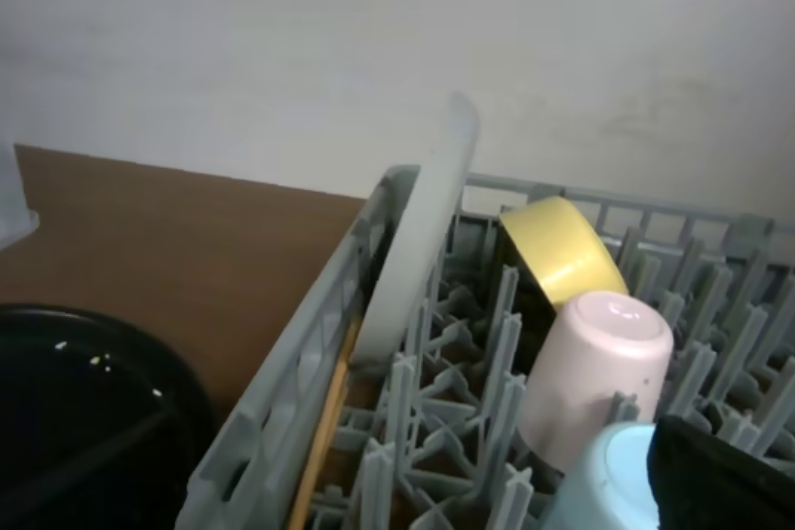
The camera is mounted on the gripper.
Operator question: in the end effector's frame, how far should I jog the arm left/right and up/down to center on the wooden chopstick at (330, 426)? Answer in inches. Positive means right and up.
(-2.0, -5.0)
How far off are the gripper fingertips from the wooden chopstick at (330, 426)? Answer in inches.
7.6
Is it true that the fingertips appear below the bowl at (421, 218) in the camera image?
yes
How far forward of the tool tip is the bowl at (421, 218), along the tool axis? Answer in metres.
0.159
